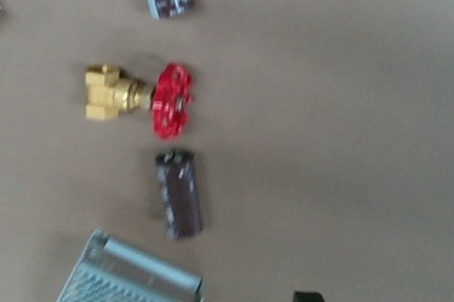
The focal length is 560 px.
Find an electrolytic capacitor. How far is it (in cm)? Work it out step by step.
Pixel: (180, 191)
Edges: (173, 148), (185, 239)
Apparent size = sqrt((185 - 173)^2 + (239 - 148)^2) = 92 px
Actual size ≈ 6.8 cm
Distance = focal length * actual size / apparent size = 560 * 6.8 / 92 = 41.4 cm
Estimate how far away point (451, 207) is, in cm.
41.3
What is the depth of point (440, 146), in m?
0.40
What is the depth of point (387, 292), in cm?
44.2
